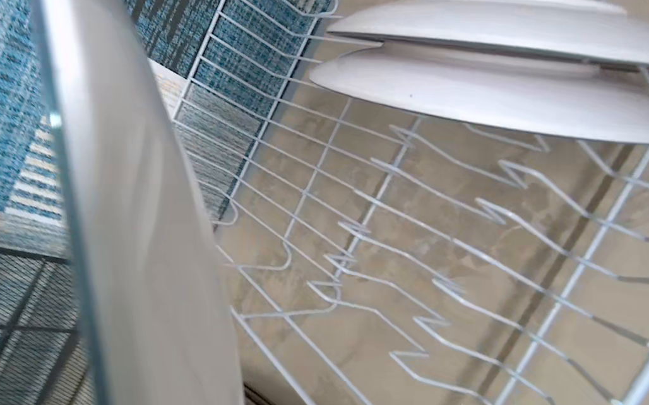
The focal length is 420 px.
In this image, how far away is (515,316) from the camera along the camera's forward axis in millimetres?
329

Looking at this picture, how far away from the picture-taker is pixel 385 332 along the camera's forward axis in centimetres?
37.9

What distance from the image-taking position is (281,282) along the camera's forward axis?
46.3 cm

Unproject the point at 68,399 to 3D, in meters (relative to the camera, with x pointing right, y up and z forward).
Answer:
(-0.355, -0.258, 0.523)

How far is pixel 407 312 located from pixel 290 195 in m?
0.18

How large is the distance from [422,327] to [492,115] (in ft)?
0.68

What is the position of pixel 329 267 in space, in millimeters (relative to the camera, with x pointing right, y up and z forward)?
(0, -61, 430)

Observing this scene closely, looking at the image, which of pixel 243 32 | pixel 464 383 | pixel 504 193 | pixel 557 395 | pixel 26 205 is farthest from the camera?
pixel 243 32

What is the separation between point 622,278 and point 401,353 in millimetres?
151

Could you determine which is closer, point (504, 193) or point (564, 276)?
point (564, 276)

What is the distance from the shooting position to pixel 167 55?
46.1 cm

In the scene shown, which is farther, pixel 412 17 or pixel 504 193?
pixel 504 193

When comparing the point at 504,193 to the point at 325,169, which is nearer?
the point at 504,193

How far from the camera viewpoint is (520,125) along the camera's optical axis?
202 mm

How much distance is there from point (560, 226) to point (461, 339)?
9.9cm

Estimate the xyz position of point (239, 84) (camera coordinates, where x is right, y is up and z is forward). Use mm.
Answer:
(-111, 139, 528)

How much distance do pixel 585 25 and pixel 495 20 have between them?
0.110ft

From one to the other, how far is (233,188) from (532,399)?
1.262ft

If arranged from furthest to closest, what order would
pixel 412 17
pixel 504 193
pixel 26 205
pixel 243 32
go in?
pixel 243 32, pixel 26 205, pixel 504 193, pixel 412 17

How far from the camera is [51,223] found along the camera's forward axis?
17.50 inches

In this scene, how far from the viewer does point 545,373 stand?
12.23 inches

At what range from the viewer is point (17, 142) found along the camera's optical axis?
0.39 metres

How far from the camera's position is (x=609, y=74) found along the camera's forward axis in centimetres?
23.2
